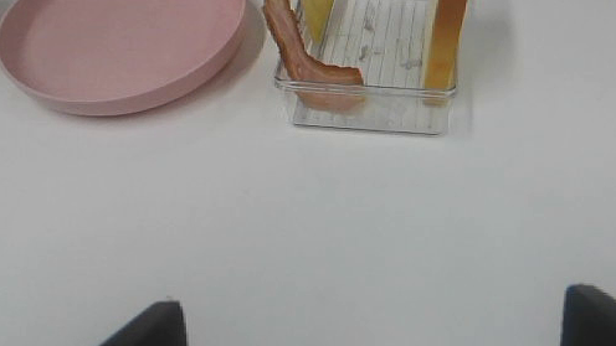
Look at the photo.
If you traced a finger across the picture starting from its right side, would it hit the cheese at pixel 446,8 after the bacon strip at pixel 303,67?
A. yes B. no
B.
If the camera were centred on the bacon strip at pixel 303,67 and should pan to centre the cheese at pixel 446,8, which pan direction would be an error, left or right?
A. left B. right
A.
